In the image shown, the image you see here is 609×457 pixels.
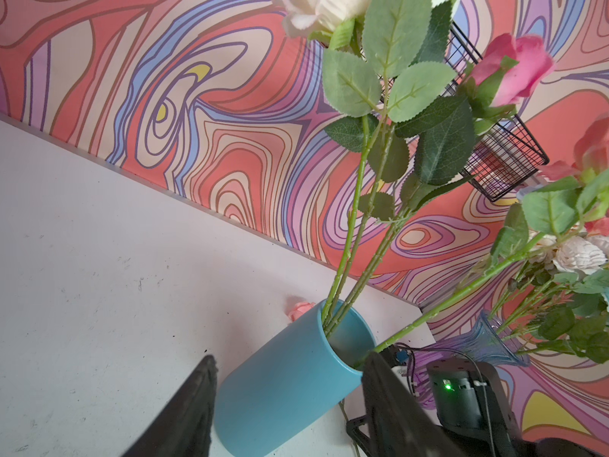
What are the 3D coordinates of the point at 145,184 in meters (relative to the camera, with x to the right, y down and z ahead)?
(-0.338, -0.087, 0.518)

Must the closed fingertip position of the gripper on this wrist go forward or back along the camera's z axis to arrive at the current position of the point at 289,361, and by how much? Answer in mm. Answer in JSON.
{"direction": "forward", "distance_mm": 145}

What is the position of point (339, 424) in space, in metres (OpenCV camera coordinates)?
(0.056, 0.298, 0.424)

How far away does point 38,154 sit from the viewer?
400mm

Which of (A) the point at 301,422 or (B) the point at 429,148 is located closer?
(B) the point at 429,148

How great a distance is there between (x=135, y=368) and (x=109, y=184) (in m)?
0.316

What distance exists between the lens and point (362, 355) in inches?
10.07

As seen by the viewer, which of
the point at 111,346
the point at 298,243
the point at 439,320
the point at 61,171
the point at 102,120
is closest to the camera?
the point at 111,346

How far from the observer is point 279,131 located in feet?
1.696

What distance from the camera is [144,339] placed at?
32.7cm

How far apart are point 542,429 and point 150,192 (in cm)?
97.7

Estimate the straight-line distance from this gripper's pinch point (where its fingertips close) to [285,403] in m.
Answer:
0.183

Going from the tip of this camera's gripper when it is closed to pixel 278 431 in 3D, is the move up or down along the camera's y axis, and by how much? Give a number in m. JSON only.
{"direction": "down", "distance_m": 0.145}

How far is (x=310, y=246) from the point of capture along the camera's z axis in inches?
27.76

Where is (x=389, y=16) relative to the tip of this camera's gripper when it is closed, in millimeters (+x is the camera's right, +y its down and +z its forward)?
(60, -175, 69)

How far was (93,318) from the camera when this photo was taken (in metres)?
0.307

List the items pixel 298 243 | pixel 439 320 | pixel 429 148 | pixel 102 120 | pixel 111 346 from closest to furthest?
pixel 429 148, pixel 111 346, pixel 102 120, pixel 298 243, pixel 439 320

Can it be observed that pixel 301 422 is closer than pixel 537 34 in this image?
Yes

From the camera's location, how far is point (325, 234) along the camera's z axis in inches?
27.14

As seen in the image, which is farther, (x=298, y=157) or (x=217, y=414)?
(x=298, y=157)

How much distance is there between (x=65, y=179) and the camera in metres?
0.402

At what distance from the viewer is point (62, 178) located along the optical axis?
39.8 centimetres

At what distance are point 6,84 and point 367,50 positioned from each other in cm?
60.8

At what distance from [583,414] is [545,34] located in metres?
0.709

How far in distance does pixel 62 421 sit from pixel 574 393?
2.972 feet

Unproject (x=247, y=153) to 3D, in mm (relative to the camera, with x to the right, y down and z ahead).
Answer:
(-123, -150, 533)

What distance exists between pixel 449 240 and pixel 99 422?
82.0 cm
